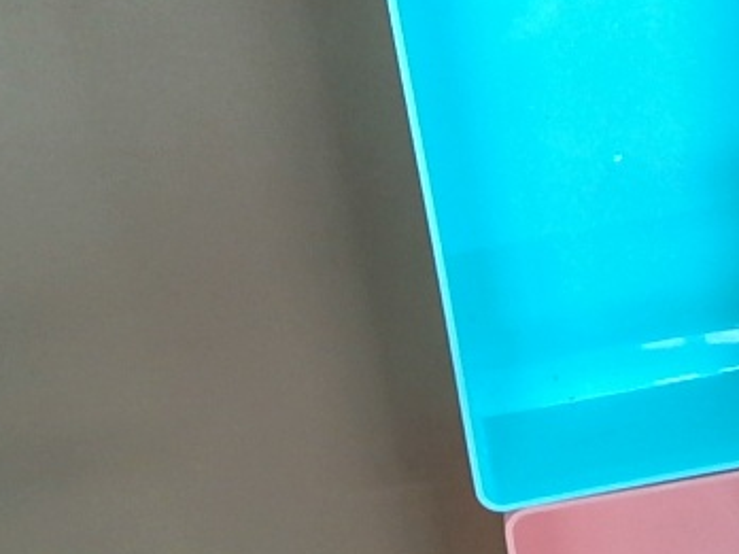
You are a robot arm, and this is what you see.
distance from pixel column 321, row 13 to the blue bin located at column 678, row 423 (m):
0.32
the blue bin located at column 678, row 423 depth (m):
0.50
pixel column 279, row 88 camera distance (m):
0.49
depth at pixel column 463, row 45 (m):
0.49
